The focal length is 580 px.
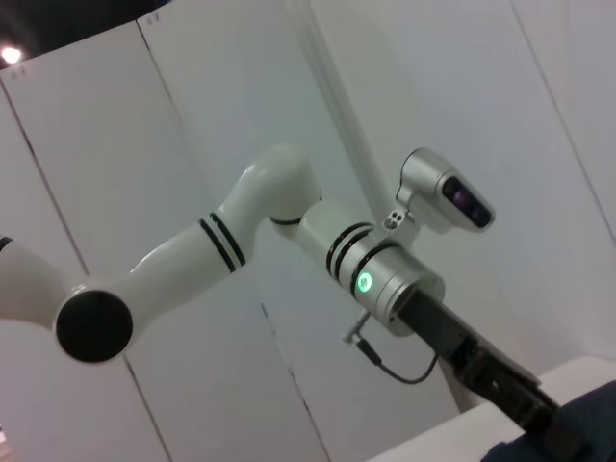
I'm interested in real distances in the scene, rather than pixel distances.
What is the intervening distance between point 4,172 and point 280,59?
0.859m

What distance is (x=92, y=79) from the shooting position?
1650 mm

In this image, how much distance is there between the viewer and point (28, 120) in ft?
5.442

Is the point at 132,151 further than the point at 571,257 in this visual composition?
Yes

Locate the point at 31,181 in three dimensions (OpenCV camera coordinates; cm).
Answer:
(-80.0, -14.5, 166.3)

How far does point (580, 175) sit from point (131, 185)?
4.125 feet

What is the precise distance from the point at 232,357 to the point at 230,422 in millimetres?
185

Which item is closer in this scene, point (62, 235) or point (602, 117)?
point (602, 117)

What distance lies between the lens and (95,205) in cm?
165.2

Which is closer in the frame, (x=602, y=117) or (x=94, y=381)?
(x=602, y=117)

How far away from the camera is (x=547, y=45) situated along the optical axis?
66.7 cm

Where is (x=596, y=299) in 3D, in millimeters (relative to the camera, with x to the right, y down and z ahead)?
(376, 90, 785)

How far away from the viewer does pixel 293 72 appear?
4.786ft

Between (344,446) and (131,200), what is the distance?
91.3 cm

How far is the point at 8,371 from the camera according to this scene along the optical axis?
165.5 cm

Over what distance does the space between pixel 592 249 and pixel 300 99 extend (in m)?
0.886

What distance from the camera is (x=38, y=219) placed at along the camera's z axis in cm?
166.5

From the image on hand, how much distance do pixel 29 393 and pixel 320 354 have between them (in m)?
0.826

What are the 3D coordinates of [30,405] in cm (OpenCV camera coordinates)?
(-80.0, 48.7, 165.8)

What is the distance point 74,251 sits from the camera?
5.475ft

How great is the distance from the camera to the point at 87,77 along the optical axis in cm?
165.1
